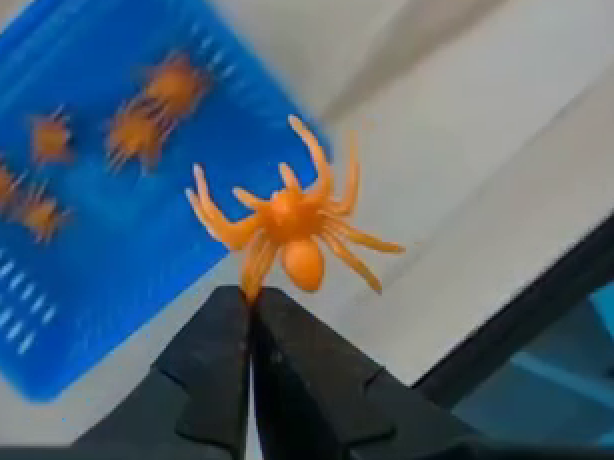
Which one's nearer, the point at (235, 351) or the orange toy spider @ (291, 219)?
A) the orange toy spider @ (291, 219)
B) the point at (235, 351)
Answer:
B
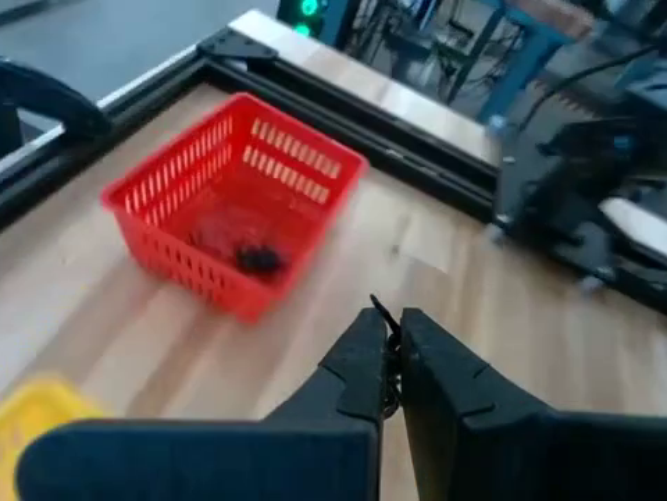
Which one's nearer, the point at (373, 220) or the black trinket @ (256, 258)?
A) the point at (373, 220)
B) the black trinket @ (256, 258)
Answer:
B
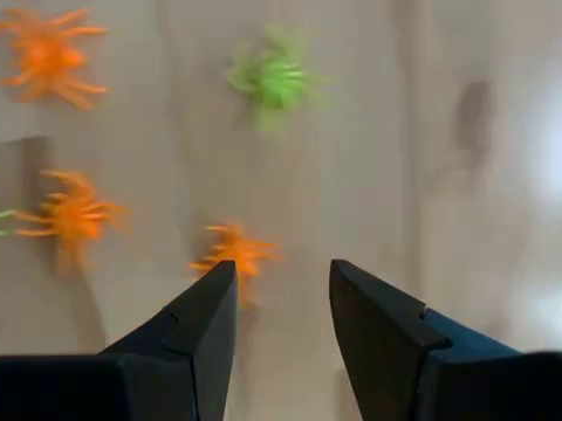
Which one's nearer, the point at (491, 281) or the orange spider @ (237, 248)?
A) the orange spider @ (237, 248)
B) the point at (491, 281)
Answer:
A
